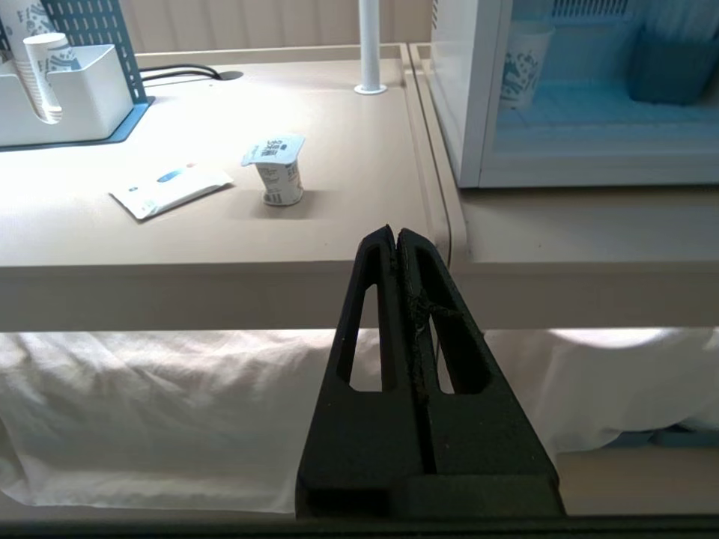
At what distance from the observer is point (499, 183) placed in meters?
0.543

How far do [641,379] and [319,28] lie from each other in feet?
2.847

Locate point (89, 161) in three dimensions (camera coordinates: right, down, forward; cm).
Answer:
(-37.3, -14.9, 66.7)

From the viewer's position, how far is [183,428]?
31.46 inches

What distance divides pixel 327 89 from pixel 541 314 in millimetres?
565

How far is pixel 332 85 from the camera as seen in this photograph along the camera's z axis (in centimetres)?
87.9

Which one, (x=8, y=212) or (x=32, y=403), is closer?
(x=8, y=212)

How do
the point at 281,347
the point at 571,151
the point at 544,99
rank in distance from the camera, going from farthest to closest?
the point at 281,347 → the point at 544,99 → the point at 571,151

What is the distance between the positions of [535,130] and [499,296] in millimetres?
208

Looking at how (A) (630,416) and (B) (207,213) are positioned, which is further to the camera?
(A) (630,416)

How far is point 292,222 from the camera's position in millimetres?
527

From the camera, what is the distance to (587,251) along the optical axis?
47.6 cm

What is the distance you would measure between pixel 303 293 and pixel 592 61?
20.02 inches

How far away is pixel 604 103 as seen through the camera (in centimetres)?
62.4

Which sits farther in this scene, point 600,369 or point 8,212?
point 600,369

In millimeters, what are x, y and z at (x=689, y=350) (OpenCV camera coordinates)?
(486, 120, 721)

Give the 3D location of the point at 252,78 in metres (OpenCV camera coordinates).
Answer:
(-0.206, -0.368, 0.938)

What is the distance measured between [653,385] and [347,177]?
0.562m

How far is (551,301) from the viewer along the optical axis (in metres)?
0.499

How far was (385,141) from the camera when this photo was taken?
0.686 meters

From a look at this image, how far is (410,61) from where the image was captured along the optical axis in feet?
2.981

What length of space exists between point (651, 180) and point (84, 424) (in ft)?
3.000

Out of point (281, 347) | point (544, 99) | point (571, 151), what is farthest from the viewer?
point (281, 347)
